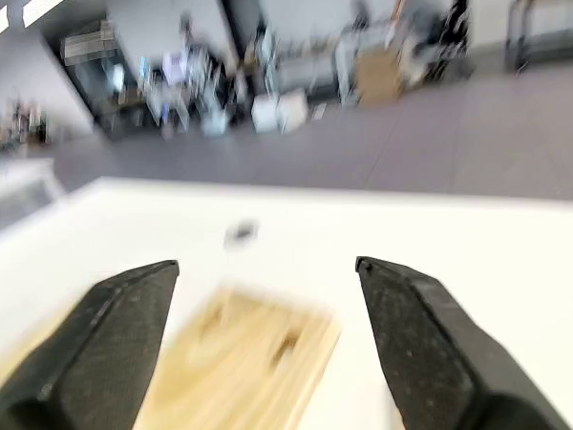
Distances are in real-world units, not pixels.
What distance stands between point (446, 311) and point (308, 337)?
233 mm

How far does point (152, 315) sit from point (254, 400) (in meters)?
0.201

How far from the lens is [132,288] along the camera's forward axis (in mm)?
70

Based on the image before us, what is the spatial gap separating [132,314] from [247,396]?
214mm

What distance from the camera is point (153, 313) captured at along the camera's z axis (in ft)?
0.261

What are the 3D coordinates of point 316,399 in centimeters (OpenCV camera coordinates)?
(2.4, 14.7, 22.4)

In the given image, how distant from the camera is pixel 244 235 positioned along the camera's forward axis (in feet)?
1.551

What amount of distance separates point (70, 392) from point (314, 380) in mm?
226

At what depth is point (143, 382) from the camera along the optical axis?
7.2cm

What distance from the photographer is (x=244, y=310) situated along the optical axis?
325mm

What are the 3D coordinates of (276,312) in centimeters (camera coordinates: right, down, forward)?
(-1.1, 10.7, 30.9)

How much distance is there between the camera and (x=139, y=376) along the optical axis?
6.9cm

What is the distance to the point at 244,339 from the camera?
289 mm

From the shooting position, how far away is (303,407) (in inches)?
8.69

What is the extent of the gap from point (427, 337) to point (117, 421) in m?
0.069

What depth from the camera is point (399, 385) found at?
0.232 ft

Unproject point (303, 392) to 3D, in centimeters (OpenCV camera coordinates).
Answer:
(1.4, 14.6, 23.1)
